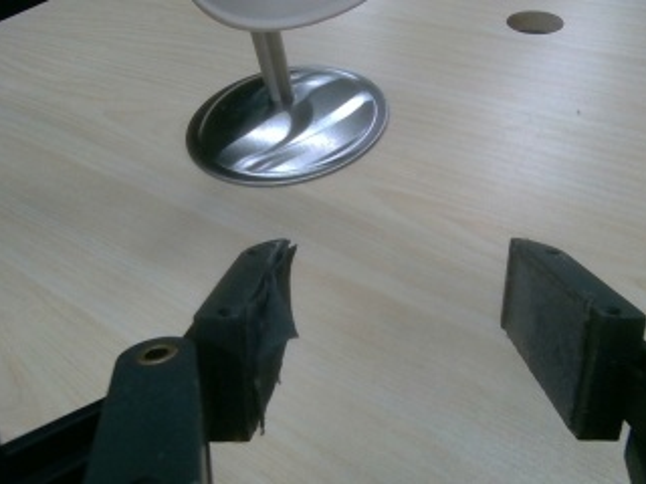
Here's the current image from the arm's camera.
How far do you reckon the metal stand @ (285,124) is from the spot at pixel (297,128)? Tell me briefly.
Close to 1.0 cm.
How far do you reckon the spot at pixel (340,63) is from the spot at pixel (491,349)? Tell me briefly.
Close to 28.0 cm.
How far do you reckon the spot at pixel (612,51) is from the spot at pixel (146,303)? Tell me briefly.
Close to 39.2 cm.
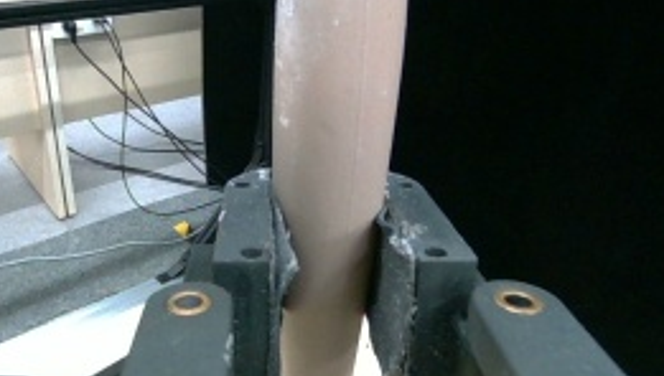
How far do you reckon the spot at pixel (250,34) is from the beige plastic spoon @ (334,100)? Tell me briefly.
Close to 156.6 cm.
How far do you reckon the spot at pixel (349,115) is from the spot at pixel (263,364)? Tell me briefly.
Close to 3.9 cm.
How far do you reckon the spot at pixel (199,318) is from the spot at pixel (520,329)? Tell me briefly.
Close to 3.8 cm.
